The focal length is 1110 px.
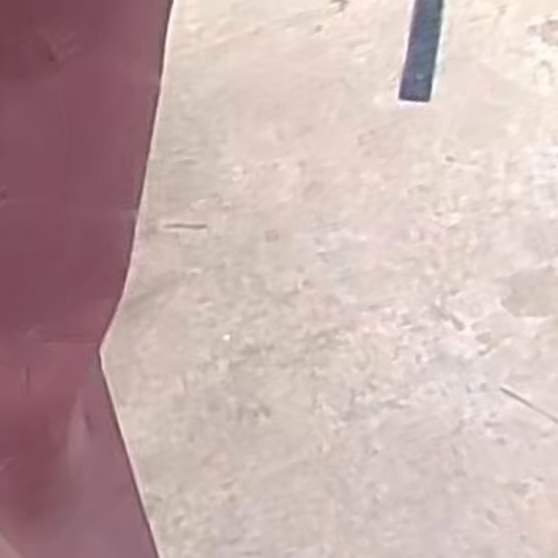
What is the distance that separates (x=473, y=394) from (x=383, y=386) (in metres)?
0.06

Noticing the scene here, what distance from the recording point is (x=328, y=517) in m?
0.69

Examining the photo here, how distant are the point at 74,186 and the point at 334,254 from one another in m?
0.45

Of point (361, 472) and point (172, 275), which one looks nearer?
point (361, 472)

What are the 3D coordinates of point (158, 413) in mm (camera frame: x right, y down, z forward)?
(-80, 89, 732)

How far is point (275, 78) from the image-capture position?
2.914ft

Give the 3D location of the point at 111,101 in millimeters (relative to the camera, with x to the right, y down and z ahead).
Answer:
(-57, -60, 372)

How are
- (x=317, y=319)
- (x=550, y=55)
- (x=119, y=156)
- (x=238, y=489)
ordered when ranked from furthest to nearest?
(x=550, y=55)
(x=317, y=319)
(x=238, y=489)
(x=119, y=156)

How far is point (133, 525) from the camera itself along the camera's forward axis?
0.49 metres

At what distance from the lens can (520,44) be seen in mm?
905

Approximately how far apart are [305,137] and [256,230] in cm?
9.1

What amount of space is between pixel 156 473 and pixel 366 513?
135 mm

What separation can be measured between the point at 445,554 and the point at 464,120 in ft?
1.13

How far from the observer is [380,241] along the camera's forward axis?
2.651ft

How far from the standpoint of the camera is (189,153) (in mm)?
850

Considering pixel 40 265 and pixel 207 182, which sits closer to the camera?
pixel 40 265

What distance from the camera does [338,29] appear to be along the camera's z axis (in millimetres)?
919

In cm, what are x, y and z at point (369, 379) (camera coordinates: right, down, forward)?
(6.0, 6.7, 75.2)

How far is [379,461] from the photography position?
71.9 centimetres

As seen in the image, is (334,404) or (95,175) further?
(334,404)

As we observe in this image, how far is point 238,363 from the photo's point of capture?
75.2 cm

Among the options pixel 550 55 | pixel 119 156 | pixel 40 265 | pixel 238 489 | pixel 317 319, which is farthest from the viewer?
pixel 550 55

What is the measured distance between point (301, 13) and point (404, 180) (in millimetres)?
191
